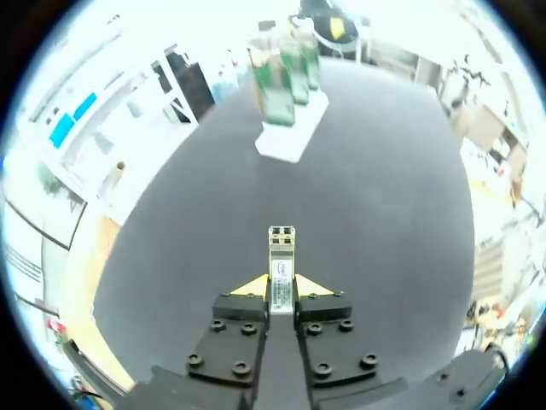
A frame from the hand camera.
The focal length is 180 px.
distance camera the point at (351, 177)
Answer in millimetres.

Maybe 274 millimetres.

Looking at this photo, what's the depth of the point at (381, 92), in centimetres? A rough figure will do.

Estimated at 40 centimetres.

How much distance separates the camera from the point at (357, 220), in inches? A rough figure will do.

Approximately 9 inches.

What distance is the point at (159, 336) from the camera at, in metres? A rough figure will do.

Roughly 0.18 metres from the viewpoint.

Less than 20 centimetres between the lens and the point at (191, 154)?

nope

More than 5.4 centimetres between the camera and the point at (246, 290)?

yep

